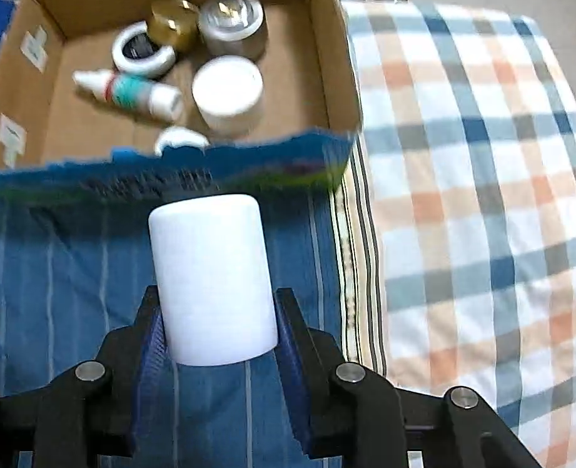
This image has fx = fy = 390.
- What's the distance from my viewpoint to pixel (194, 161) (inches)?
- about 11.0 in
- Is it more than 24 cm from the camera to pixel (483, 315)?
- yep
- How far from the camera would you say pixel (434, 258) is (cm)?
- about 35.3 cm
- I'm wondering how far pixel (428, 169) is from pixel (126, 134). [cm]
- about 32.5 cm
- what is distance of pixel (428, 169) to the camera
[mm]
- about 380 mm
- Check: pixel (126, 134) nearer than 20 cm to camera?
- nope
